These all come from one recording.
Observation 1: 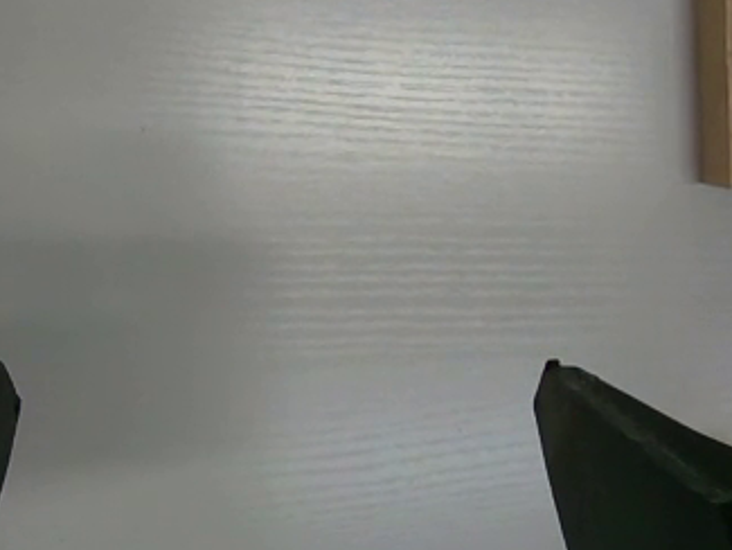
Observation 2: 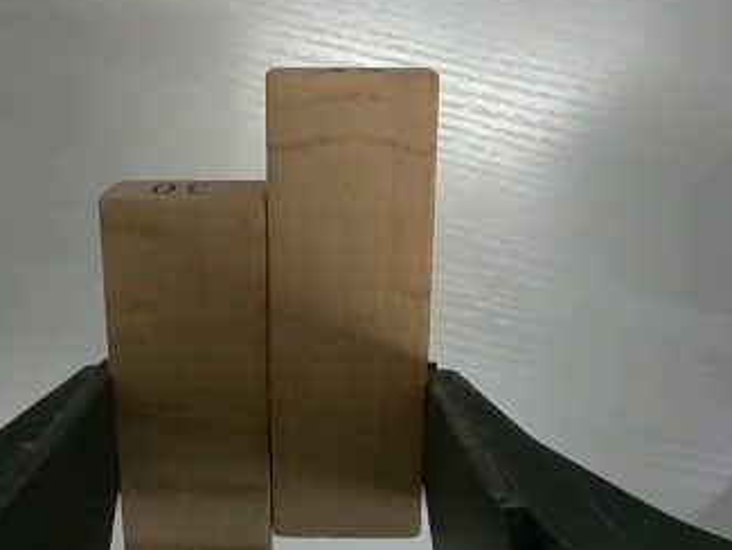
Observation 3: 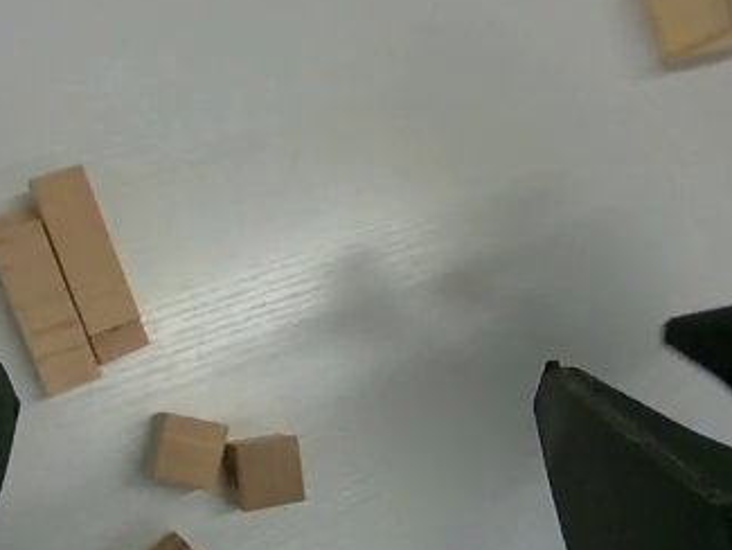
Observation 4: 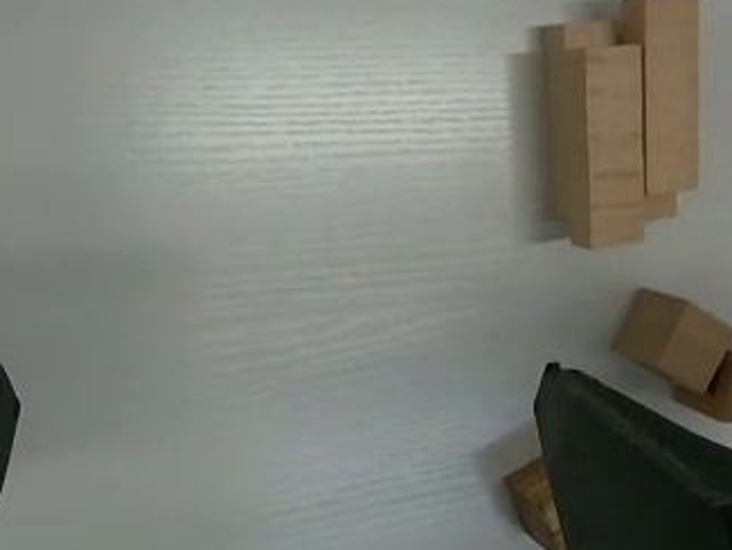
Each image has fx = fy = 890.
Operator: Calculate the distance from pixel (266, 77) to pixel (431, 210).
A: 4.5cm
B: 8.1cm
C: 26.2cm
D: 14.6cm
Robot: B
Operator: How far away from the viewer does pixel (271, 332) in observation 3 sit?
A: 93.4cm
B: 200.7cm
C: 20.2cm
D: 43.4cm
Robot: D
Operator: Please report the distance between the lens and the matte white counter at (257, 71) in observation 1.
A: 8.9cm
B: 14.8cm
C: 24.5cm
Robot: C
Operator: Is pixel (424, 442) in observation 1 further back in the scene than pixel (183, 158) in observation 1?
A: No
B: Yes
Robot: B
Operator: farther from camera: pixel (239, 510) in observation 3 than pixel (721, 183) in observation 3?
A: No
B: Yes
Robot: A
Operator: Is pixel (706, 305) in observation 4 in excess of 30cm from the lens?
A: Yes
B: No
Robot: A
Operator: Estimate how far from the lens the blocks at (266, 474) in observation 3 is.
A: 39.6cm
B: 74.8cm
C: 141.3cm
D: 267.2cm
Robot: A
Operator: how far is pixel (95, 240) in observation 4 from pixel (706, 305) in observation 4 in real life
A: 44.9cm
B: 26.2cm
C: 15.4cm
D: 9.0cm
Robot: B
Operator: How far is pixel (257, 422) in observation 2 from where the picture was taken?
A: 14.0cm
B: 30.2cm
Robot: A
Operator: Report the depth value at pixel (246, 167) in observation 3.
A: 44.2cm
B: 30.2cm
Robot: A
